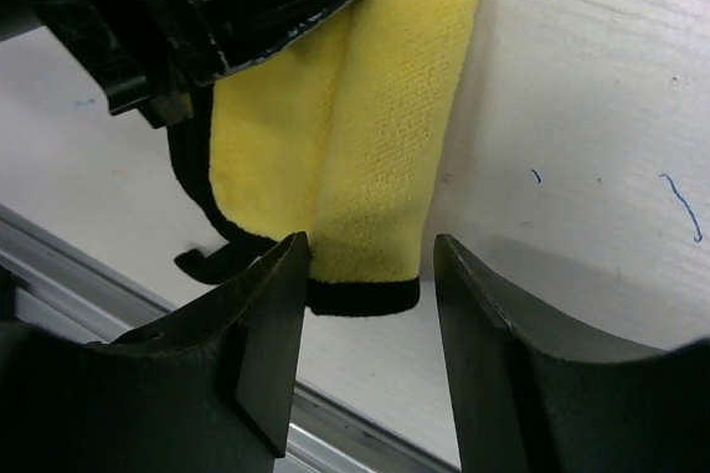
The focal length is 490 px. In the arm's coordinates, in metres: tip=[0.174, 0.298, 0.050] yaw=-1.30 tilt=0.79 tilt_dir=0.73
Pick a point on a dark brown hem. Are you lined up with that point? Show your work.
Dark brown hem: at (365, 298)
Going straight down, the gripper lands at: (378, 240)
Offset right in the image ≈ -0.004 m
Offset up in the image ≈ -0.019 m
Image right, in the arm's axes = (cos(yaw), sin(yaw)) = (cos(-1.30), sin(-1.30)) = (0.267, -0.964)
Image up, in the arm's axes = (-sin(yaw), cos(yaw)) = (0.964, 0.267)
Move = offset right × image right + offset up × image up = -0.004 × (0.267, -0.964) + (-0.019) × (0.964, 0.267) = (-0.019, -0.001) m
Target = tip + move = (0.174, 0.298) + (-0.019, -0.001) = (0.155, 0.297) m
Distance to move = √((-0.019)² + (-0.001)²) = 0.019 m
Lined up (within 0.02 m)? 0.019 < 0.02, so yes
